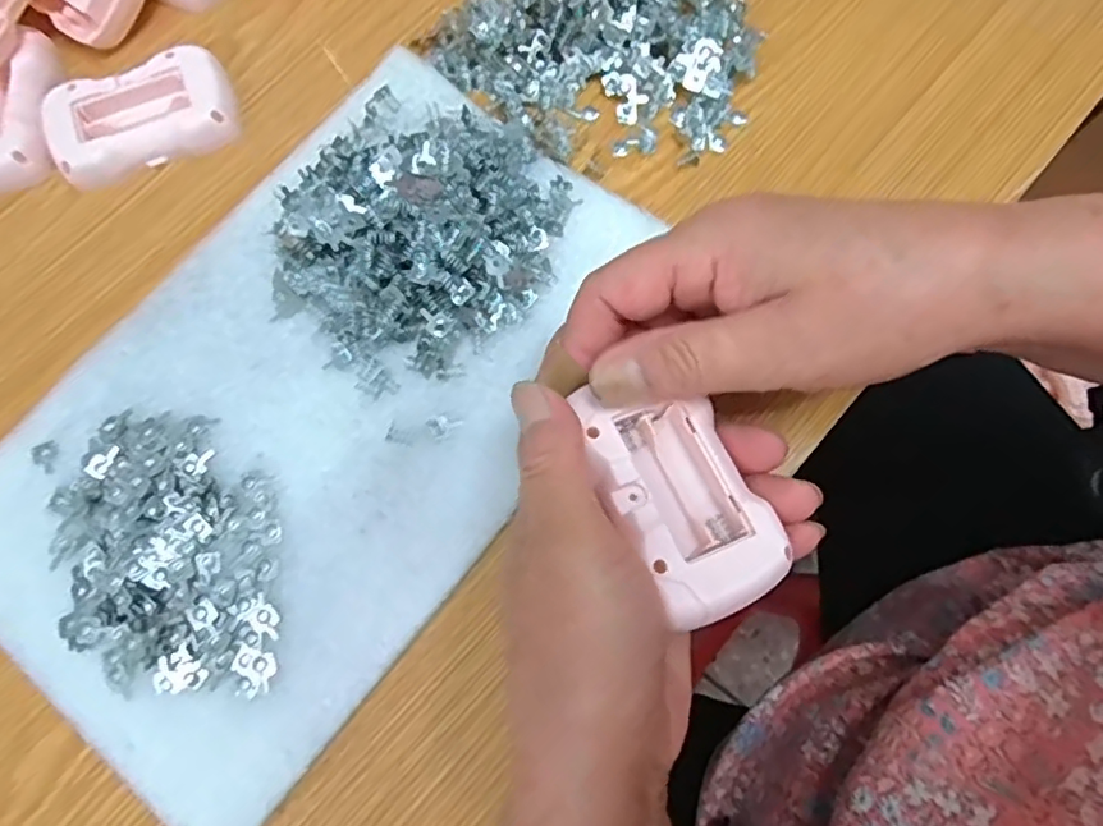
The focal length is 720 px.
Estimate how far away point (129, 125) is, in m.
0.333
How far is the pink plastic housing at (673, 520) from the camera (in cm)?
23.4
